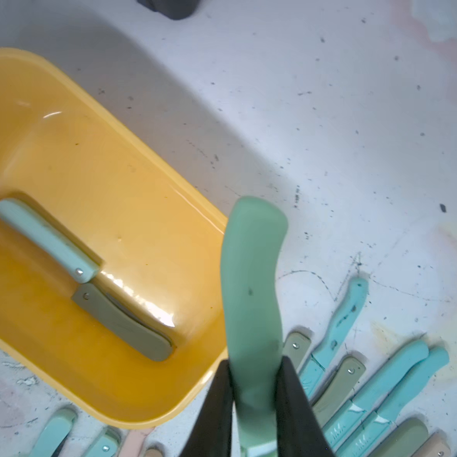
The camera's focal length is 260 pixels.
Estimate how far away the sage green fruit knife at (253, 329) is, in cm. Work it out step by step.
Physical span ~ 1.8 cm
Edge pixels: (225, 328), (282, 330)
Span in pixels = sqrt((282 - 225)**2 + (330 - 328)**2) = 57 px
Depth = focal length * physical span / span in pixels = 260 * 1.8 / 57 = 8.2 cm
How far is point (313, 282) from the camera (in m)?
0.248
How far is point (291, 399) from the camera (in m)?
0.073
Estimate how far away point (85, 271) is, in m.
0.228
